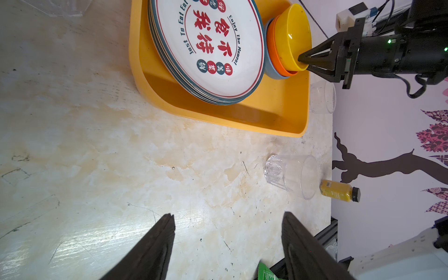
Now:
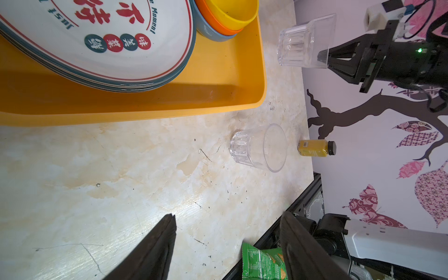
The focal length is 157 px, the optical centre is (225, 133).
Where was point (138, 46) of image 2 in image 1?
[224, 72]
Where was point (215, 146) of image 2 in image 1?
[254, 163]
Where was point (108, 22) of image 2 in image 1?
[211, 52]
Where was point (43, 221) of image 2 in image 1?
[137, 183]
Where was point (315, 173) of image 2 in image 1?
[332, 217]
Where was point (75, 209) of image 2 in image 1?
[156, 182]
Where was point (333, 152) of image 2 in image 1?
[357, 199]
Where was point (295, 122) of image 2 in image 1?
[321, 160]
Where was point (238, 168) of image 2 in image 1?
[268, 188]
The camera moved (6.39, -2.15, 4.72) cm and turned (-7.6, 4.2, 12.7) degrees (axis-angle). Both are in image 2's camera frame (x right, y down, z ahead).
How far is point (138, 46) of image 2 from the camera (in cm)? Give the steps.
Match in image 1: (224, 72)
Lens distortion: small, but non-square pixels can throw off triangulation
Estimated depth: about 19.2 cm
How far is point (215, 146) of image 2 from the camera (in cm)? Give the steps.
Match in image 1: (254, 163)
Lens distortion: small
With the camera's turn undone = (254, 163) rotated by (7.6, -4.2, -12.7) degrees = (245, 136)
Parallax in x = 245 - 215 = 30 px
Pixels from centre = 245 - 225 = 20 px
Depth = (focal length * move right - pixels from centre * move ahead) / parallax = (157 * 6.39 - 20 * 4.72) / 30 = (1003.23 - 94.4) / 30 = 908.83 / 30 = 30.3 cm
